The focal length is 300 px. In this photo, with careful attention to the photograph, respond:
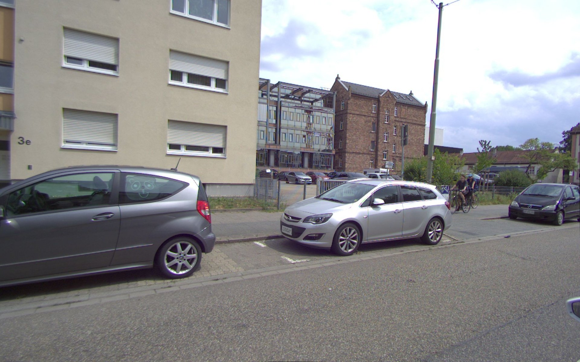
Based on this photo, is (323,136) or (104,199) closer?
(104,199)

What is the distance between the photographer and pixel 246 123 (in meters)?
13.8

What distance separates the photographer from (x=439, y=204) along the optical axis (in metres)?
7.42

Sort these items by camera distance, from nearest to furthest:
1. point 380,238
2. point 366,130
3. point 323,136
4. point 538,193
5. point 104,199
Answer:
point 104,199, point 380,238, point 538,193, point 323,136, point 366,130

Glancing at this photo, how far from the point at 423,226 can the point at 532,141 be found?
2592cm

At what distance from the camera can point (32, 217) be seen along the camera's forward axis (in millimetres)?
3487

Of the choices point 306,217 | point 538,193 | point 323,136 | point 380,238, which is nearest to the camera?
point 306,217

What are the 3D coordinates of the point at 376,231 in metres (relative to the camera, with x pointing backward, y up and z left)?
(-6.42, -1.01, -1.82)

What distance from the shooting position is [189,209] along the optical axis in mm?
4433

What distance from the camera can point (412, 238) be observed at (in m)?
7.69

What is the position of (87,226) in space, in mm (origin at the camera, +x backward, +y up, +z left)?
(-3714, -518, 2554)

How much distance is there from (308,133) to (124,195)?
53.6m

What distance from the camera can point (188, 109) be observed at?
12556 mm

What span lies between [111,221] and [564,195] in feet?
50.9

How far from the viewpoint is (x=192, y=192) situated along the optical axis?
4451 millimetres

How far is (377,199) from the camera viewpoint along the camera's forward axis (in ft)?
20.3

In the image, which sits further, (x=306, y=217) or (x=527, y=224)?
(x=527, y=224)

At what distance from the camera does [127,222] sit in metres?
3.97

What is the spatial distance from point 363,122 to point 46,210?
62.9 m

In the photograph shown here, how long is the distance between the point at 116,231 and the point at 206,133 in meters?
9.64

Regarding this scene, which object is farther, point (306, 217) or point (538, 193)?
point (538, 193)

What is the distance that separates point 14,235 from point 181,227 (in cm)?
182

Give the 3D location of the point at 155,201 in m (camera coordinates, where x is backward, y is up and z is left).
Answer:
(-4.19, -0.25, 1.92)
